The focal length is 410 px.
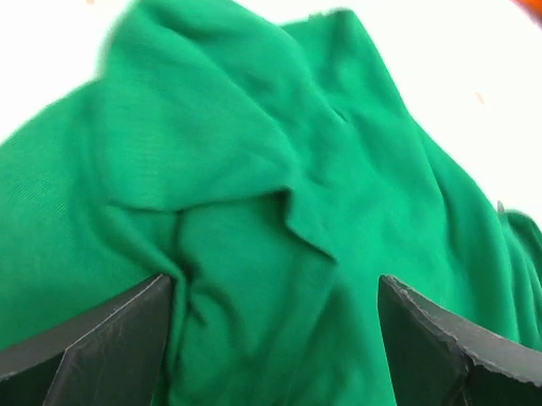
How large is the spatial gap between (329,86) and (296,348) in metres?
0.12

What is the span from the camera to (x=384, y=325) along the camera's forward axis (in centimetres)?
13.6

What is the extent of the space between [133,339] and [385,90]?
0.17 meters

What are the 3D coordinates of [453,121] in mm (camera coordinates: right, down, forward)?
(124, -55, 274)

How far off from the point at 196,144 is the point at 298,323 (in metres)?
0.08

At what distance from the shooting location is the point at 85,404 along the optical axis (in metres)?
0.09

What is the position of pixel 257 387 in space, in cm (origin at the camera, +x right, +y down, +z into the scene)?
(-0.5, 6.9, 15.2)

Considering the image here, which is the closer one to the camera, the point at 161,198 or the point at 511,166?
the point at 161,198

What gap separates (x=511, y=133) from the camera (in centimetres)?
31.3

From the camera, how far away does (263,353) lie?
0.505 ft

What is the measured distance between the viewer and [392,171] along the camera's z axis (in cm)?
20.6

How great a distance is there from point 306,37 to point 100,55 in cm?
9.6

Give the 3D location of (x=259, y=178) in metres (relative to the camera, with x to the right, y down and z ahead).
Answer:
(-0.004, -0.010, 0.165)

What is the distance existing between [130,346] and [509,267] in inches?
8.10

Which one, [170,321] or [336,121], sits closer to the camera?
[170,321]

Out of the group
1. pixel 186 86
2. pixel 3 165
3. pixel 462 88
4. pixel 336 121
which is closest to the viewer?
pixel 3 165

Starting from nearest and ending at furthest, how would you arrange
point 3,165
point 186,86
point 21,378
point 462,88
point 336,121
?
point 21,378, point 3,165, point 186,86, point 336,121, point 462,88

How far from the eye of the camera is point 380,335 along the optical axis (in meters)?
0.18

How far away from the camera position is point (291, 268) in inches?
6.52

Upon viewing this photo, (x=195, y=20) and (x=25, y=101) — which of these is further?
(x=195, y=20)

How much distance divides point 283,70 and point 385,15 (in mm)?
112

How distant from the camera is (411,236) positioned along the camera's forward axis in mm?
203

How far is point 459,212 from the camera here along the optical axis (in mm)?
222
